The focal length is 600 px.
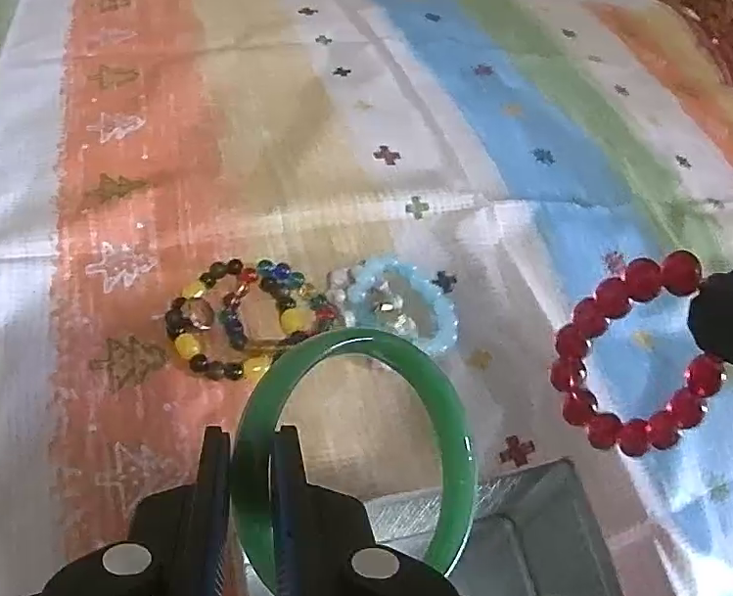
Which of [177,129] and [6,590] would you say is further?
[177,129]

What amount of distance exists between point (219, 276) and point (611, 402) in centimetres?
24.5

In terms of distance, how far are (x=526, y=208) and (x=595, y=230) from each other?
59 millimetres

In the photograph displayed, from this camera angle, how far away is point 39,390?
0.878 ft

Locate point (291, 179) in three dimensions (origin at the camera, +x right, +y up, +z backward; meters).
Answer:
(-0.049, 0.079, -0.395)

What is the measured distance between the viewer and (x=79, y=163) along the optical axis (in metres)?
0.37

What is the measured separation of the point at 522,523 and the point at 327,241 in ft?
0.66

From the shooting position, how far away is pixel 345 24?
55.0cm

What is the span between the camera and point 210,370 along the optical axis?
0.992 feet

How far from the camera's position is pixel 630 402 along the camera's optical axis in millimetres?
341

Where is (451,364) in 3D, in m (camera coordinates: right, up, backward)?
(0.048, -0.037, -0.335)

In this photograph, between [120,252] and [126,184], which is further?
[126,184]

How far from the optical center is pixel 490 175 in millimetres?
439

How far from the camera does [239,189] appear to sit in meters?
0.38

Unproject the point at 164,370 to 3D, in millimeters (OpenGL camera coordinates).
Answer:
(-103, -38, -296)

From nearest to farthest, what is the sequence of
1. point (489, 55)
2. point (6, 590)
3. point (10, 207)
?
point (6, 590), point (10, 207), point (489, 55)

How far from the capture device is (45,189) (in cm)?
35.0

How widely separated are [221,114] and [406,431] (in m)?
0.27

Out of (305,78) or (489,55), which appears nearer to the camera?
(305,78)

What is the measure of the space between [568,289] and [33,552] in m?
0.34

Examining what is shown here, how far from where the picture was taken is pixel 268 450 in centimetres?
11.4

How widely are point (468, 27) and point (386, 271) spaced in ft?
1.25

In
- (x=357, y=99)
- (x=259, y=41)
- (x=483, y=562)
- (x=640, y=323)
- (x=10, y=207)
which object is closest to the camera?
(x=483, y=562)
